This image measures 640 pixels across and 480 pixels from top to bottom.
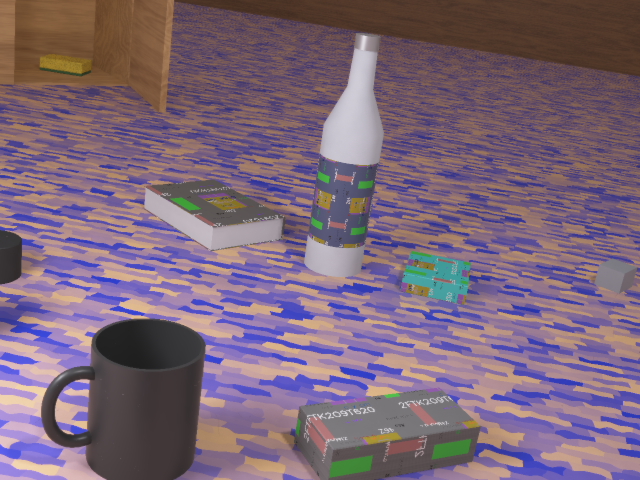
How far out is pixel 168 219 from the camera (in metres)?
1.168

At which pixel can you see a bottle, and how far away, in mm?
[347, 171], 1025 mm

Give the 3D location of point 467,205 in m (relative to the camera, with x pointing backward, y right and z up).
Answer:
(-1.467, 0.258, 0.060)

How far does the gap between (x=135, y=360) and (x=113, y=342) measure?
29 mm

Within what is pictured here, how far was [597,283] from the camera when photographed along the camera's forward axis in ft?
3.865

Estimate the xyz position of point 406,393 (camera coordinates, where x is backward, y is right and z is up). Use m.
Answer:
(-0.742, 0.077, -0.136)

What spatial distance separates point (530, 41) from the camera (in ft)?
12.865

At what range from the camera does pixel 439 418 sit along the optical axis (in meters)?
0.710

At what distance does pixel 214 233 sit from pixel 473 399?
0.427 m

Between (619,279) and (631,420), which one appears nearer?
(631,420)

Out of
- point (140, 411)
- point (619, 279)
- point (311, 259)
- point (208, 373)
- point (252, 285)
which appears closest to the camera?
point (140, 411)

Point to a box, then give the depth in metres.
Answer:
(436, 277), 1.050 metres

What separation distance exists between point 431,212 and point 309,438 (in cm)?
76.8

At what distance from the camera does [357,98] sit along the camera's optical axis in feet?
3.323

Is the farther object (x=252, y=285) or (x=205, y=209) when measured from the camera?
(x=205, y=209)

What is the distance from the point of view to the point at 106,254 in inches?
40.83

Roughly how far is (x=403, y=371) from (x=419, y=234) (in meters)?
0.450

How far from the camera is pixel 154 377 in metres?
0.599

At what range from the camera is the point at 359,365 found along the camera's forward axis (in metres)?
0.858
